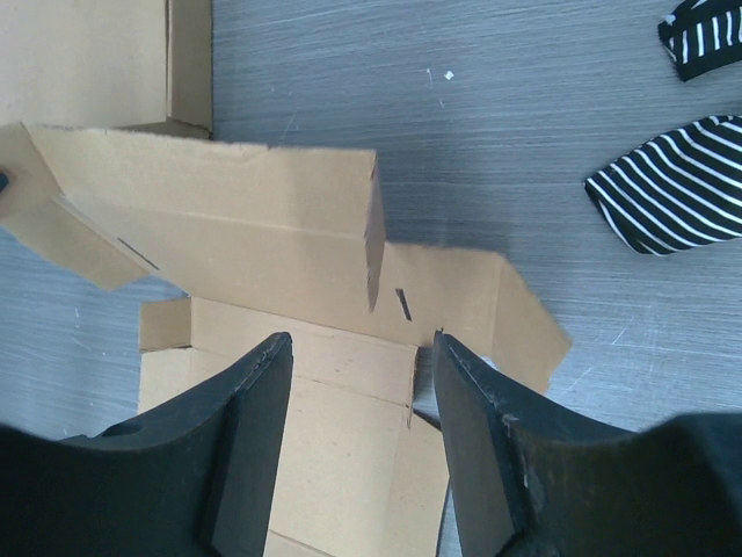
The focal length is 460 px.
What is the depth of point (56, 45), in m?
0.479
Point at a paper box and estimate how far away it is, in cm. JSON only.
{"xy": [271, 234], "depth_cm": 29.5}
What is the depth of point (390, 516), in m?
0.444
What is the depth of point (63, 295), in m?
0.589
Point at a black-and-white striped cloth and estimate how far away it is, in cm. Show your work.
Position in the image: (668, 196)
Endpoints: (659, 136), (686, 248)
Span in the image = √((686 - 659)² + (248 - 136)²) = 115 px
Physical span ≈ 8.7 cm
Depth = focal length × physical span / span in the image = 460 × 8.7 / 115 = 34.8 cm
